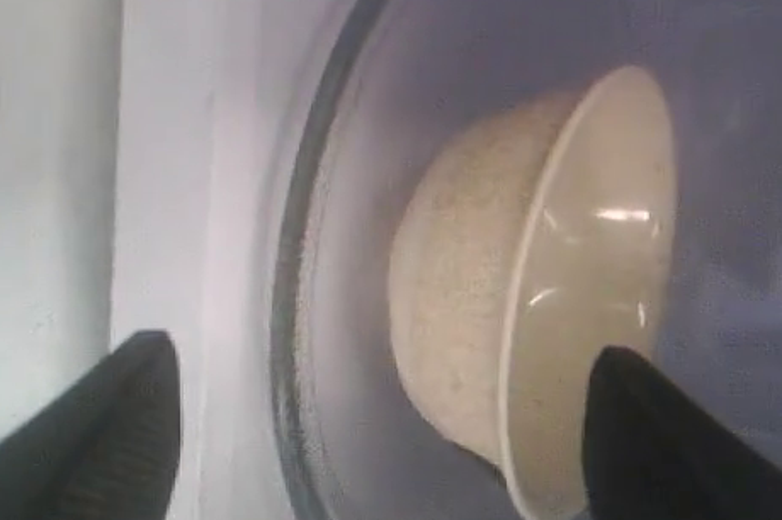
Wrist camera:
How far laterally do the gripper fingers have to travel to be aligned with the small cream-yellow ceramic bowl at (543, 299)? right by 1.8 inches
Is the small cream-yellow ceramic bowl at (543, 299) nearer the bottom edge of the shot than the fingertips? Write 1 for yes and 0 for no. 0
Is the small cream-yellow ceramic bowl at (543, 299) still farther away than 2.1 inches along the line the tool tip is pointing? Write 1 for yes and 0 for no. 1
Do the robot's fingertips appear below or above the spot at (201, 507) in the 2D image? above
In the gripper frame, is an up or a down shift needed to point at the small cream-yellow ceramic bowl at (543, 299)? down
